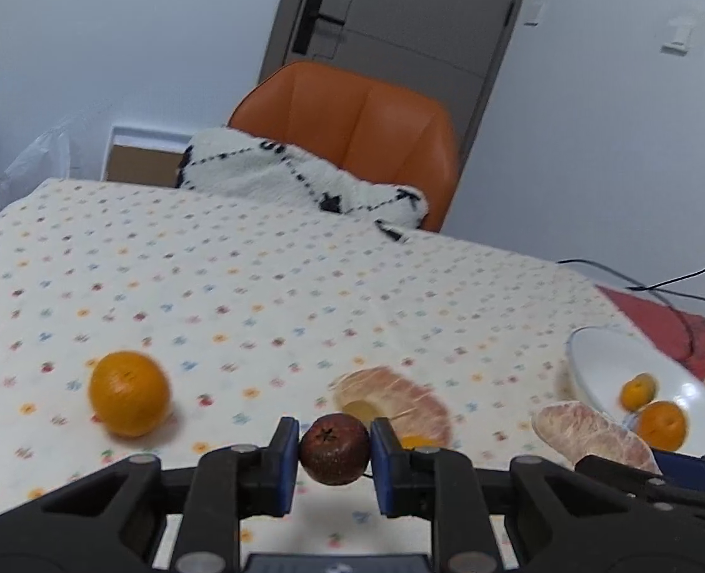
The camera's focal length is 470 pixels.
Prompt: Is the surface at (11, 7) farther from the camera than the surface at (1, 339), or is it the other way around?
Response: surface at (11, 7)

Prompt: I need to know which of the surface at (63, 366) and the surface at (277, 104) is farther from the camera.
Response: surface at (277, 104)

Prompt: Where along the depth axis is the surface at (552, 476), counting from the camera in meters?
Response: 0.088

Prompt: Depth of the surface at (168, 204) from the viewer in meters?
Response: 0.423

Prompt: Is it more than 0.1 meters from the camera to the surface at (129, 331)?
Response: Yes.

